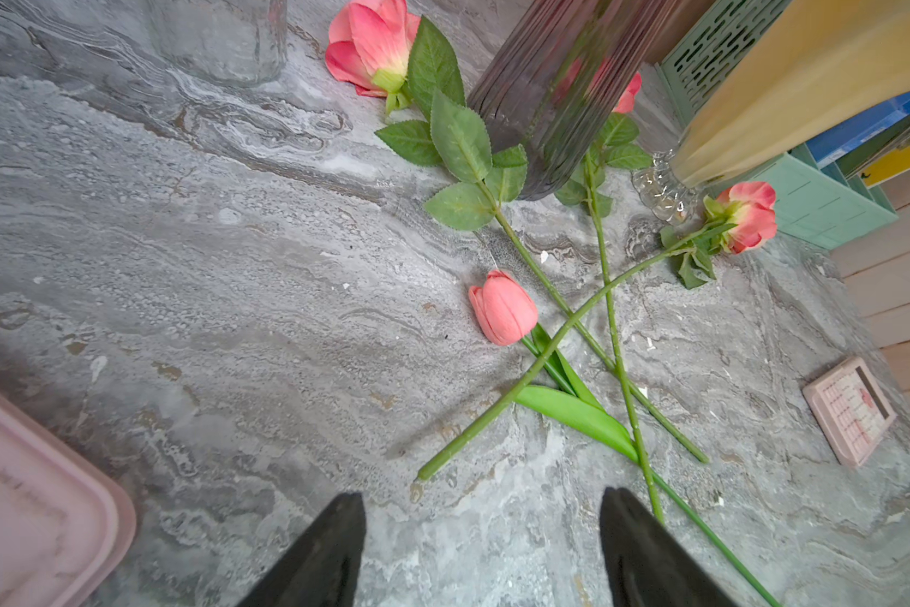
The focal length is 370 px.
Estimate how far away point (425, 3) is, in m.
0.361
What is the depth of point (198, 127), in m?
0.212
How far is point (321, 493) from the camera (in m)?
0.171
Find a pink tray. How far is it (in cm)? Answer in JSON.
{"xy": [49, 515], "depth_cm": 11.6}
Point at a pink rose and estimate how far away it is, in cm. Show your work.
Pixel: (373, 29)
Edges: (329, 39), (409, 52)
Apparent span = √((409 - 329)² + (52 - 39)²) = 81 px
True span ≈ 5.4 cm
Depth = focal length × true span / apparent span = 370 × 5.4 / 81 = 24.7 cm
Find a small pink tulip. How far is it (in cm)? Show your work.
Pixel: (504, 308)
Edges: (484, 286), (523, 336)
Apparent span = √((523 - 484)² + (336 - 286)²) = 63 px
True span ≈ 3.7 cm
Depth = focal length × true span / apparent span = 370 × 3.7 / 63 = 21.7 cm
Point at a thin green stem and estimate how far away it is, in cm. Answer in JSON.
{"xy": [464, 438], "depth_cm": 18.5}
